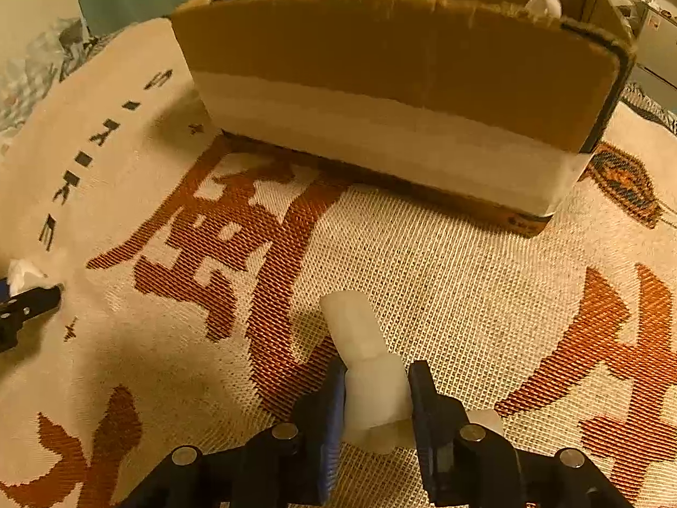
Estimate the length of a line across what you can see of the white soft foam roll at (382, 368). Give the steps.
Physical span ≈ 2.1 cm
Edges: (345, 375), (404, 365)
Span in pixels = √((404 − 345)² + (375 − 365)²) = 60 px
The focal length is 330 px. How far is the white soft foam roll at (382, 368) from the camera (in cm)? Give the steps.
Depth = focal length × physical span ÷ span in pixels = 330 × 2.1 ÷ 60 = 11.6 cm
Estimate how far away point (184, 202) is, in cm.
17.9
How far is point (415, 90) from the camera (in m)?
0.106
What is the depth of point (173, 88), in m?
0.234
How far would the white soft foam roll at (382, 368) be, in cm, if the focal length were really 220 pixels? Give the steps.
Depth = focal length × physical span ÷ span in pixels = 220 × 2.1 ÷ 60 = 7.7 cm
